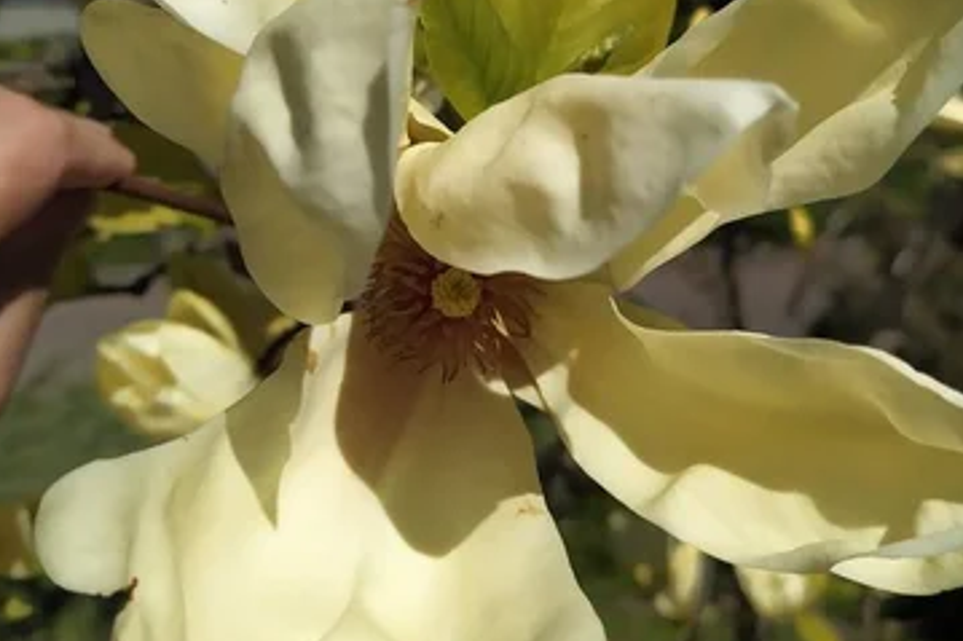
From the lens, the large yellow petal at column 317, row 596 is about 31.6 cm away.
